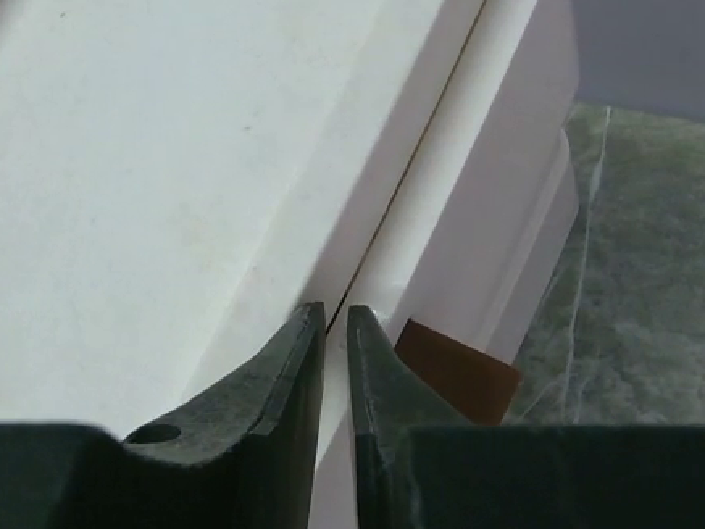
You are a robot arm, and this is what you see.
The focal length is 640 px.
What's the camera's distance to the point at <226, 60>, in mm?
It's 188 millimeters away.
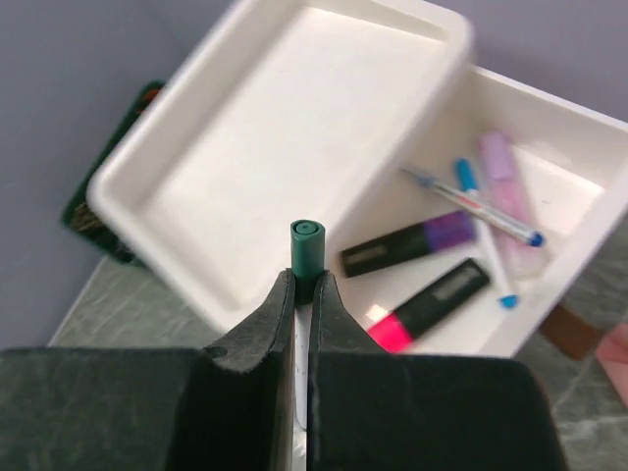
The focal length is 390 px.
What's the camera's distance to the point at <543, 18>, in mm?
It's 324 millimeters away.
